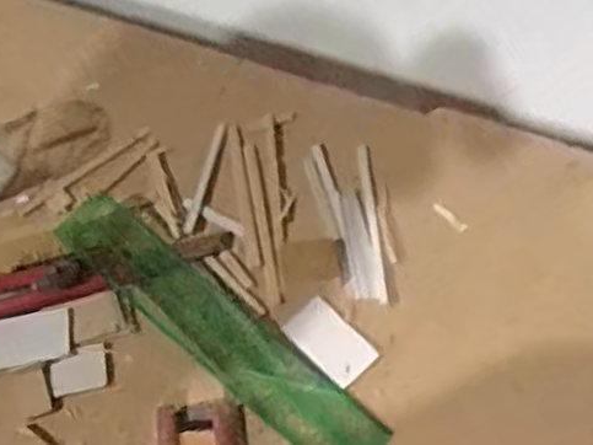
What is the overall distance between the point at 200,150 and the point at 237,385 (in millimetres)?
167

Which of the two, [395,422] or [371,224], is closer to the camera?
[395,422]

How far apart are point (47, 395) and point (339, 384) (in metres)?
0.179

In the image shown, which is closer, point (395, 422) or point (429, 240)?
point (395, 422)

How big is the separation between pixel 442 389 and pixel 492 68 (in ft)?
1.590

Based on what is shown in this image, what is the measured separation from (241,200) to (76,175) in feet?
0.387

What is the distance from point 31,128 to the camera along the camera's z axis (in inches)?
22.58

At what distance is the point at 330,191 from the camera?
0.531 m

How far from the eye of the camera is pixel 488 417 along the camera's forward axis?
18.37 inches

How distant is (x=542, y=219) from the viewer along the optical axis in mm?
528

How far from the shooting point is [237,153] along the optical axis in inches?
21.60

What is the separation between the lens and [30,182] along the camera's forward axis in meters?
0.553

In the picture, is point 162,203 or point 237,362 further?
point 162,203

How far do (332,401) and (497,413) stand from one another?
0.097 m

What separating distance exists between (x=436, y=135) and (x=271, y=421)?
0.763 ft

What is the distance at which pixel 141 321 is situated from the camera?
0.501 metres

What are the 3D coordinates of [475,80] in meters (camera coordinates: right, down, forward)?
(0.197, -0.156, 0.873)

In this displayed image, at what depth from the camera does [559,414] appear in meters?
0.467

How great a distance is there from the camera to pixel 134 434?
468mm

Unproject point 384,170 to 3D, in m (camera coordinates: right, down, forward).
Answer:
(0.061, -0.036, 0.548)

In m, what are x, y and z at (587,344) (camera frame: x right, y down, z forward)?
(0.177, 0.074, 0.486)
